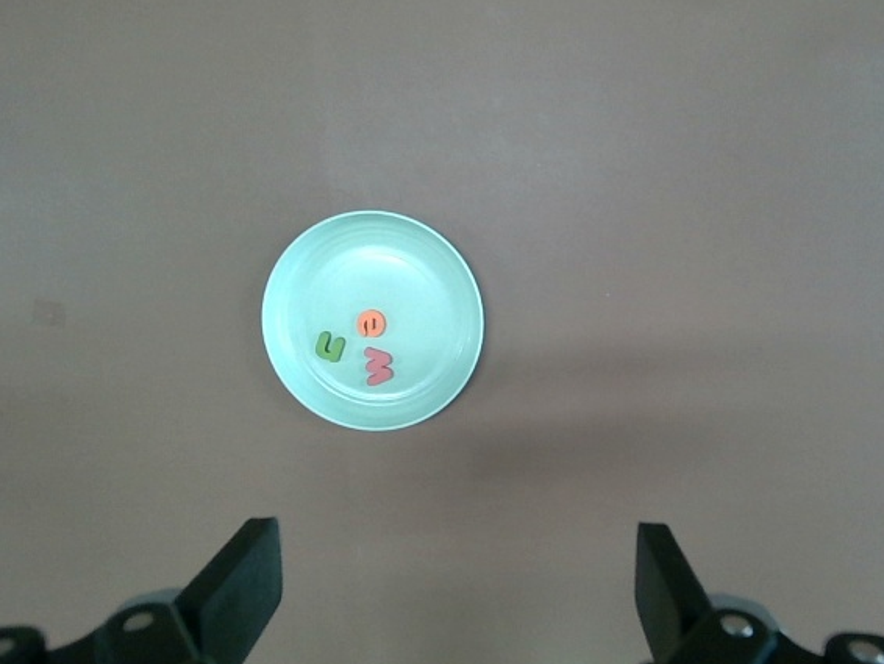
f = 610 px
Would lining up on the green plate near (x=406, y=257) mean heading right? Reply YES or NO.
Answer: NO
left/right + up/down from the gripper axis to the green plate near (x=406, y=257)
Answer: left 74 millimeters, up 67 millimeters
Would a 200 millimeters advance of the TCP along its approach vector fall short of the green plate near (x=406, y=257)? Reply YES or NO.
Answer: YES
